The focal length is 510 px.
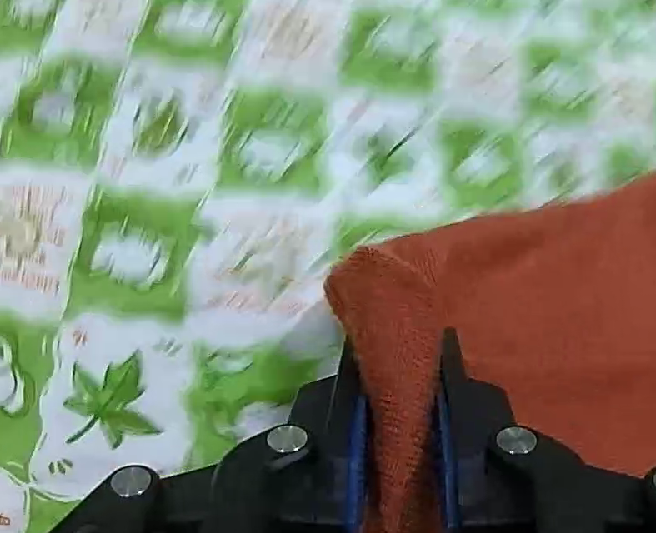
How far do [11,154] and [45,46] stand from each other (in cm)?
4.5

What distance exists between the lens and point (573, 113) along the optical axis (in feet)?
0.625

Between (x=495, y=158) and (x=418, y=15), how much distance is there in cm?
6.7

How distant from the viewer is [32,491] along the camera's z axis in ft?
0.339

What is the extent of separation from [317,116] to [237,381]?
91mm

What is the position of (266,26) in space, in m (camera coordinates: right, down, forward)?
(-0.025, -0.086, 0.172)

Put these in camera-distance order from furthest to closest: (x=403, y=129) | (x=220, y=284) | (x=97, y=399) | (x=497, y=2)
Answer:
(x=497, y=2), (x=403, y=129), (x=220, y=284), (x=97, y=399)

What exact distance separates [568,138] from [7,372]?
0.694ft

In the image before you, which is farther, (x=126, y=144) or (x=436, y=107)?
(x=436, y=107)

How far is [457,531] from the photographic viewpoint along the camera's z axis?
0.223ft

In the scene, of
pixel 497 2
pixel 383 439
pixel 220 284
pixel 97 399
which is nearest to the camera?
pixel 383 439

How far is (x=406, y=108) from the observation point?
0.579 feet

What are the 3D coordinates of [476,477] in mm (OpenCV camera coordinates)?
(23, 35, 76)

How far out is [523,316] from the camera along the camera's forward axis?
14.1cm

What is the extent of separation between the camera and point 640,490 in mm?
67

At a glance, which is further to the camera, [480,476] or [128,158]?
[128,158]

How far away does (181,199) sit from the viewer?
150mm

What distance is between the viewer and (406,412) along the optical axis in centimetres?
10.0

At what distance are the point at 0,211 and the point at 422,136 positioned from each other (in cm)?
14.3

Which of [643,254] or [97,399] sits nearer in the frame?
[97,399]

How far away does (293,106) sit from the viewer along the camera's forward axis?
168 millimetres

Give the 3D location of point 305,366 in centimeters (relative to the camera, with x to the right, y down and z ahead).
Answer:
(-0.6, 2.7, 13.6)

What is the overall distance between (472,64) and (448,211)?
65 mm
